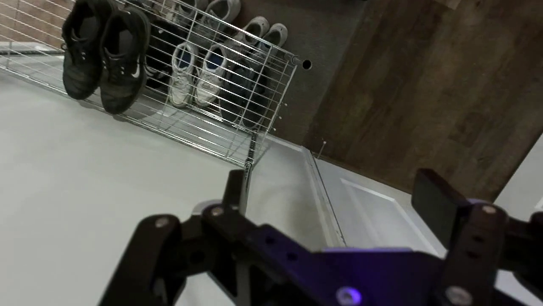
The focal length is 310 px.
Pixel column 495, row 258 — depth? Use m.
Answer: around 0.085 metres
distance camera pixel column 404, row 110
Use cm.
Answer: around 165.3 centimetres
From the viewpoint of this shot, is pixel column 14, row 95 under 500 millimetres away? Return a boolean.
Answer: false
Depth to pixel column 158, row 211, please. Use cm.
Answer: around 71.0 centimetres
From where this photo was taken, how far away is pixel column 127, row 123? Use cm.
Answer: around 110.2 centimetres
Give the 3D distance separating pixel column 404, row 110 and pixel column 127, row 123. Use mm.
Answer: around 1336 millimetres
